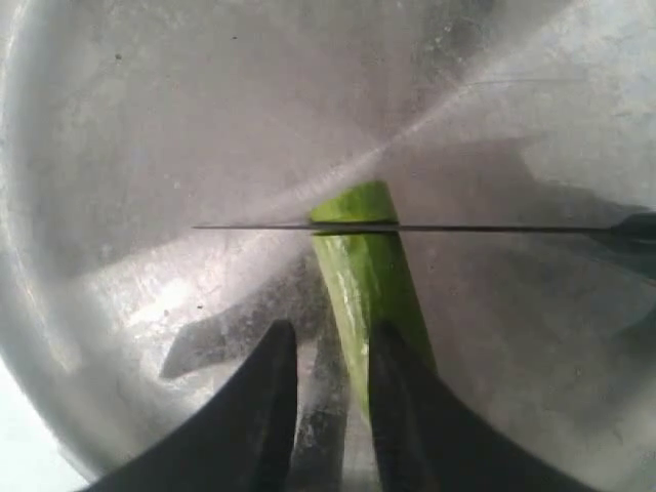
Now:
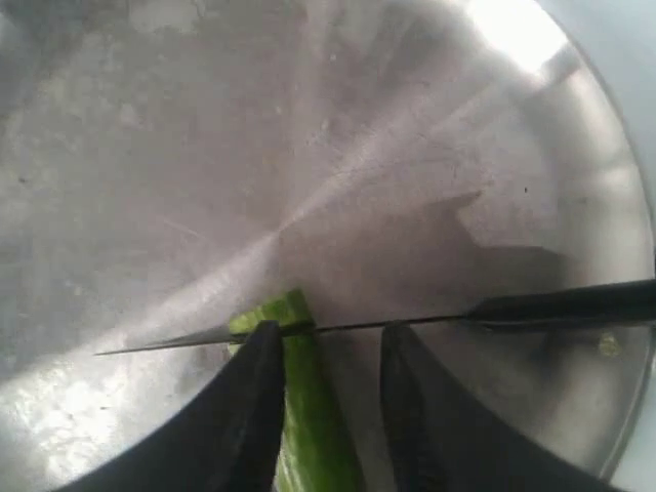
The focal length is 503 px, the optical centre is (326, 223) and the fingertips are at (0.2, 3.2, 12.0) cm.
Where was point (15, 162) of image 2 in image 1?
[111, 35]
